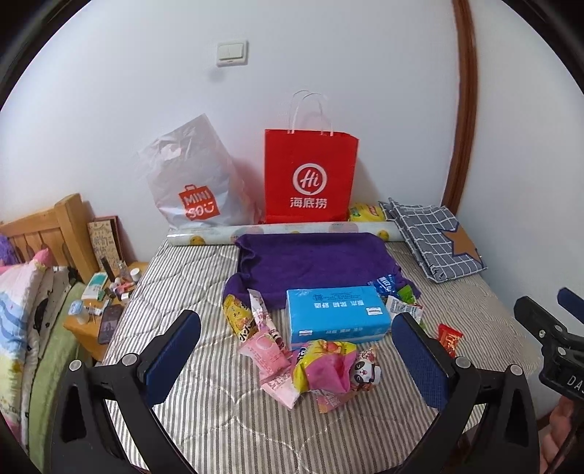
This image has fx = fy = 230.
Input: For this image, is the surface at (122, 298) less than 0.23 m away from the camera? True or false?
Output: False
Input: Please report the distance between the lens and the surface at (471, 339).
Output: 0.318 m
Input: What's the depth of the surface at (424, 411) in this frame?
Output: 0.222 m
